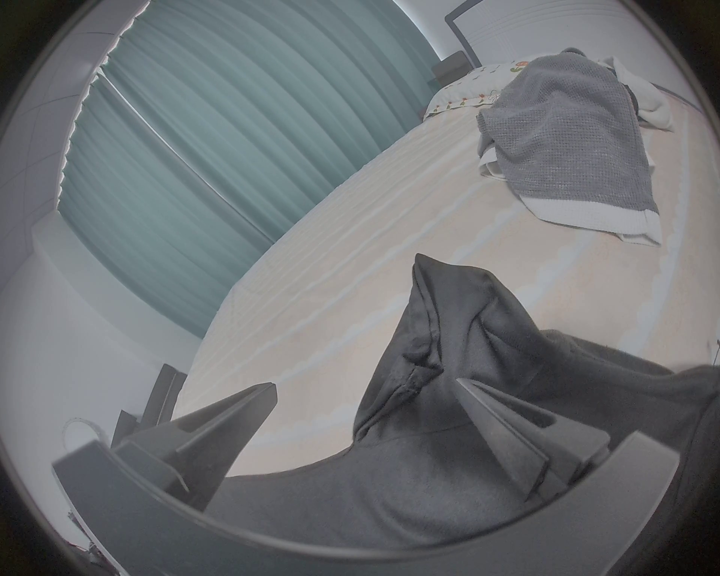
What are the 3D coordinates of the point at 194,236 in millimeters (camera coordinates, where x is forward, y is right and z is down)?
(1171, -1245, -390)

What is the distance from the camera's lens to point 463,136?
13.57 inches

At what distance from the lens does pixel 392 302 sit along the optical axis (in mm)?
198

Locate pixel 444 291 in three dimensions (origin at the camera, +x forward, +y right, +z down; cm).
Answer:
(14.8, 6.8, 0.3)

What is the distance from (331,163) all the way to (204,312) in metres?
1.770

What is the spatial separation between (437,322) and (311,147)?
1.317 meters

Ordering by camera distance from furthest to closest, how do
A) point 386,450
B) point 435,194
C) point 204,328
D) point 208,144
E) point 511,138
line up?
1. point 204,328
2. point 208,144
3. point 435,194
4. point 511,138
5. point 386,450

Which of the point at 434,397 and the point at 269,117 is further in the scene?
the point at 269,117

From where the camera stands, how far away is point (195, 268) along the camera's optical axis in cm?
131.9

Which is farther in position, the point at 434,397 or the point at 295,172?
the point at 295,172

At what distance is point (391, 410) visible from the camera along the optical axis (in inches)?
4.77

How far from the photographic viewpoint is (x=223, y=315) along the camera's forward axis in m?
0.795

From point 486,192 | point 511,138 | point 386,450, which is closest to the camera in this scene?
point 386,450

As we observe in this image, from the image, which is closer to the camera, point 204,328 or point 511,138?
point 511,138

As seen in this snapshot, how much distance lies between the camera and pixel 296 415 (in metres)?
0.179

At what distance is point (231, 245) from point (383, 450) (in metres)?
1.595

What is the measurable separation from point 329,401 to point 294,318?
0.172 m

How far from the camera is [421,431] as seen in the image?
101 mm

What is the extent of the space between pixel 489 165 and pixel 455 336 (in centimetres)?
23.2

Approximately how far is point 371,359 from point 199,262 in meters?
1.754

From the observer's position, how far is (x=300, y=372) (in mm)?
218

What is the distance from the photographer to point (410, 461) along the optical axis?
92 millimetres

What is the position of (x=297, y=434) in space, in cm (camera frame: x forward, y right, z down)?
(16.2, -6.2, 14.7)
